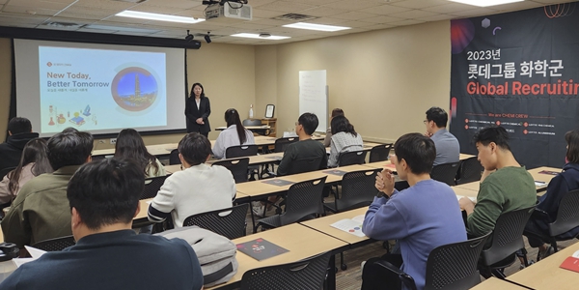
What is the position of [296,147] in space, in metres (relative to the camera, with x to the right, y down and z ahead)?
(0.07, 0.02, 4.49)

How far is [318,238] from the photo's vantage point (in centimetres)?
239

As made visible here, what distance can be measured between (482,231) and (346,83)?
671cm

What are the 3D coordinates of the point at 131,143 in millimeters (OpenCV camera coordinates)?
(-1260, -12, 3471)

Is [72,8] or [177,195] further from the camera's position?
[72,8]

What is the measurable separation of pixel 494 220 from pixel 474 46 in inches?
198

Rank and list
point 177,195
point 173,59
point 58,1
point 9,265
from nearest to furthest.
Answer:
point 9,265 → point 177,195 → point 58,1 → point 173,59

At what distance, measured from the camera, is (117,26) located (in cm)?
775

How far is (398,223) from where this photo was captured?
2.07 meters

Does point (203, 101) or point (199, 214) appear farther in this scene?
point (203, 101)

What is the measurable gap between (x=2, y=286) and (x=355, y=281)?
9.12 feet

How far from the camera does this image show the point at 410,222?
2037 millimetres

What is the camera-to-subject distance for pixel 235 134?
19.0ft

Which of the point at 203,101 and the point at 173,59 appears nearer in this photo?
the point at 203,101

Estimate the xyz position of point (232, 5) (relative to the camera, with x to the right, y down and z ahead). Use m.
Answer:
(-0.67, -1.63, 5.09)

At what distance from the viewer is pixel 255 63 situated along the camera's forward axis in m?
11.4

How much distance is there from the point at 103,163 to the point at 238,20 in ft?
21.1

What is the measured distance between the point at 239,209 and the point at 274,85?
337 inches

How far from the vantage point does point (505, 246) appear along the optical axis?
2.63 metres

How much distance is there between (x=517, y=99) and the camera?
639cm

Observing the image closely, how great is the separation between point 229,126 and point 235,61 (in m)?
5.40

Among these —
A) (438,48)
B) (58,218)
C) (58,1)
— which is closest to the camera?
(58,218)

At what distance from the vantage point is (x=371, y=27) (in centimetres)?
794
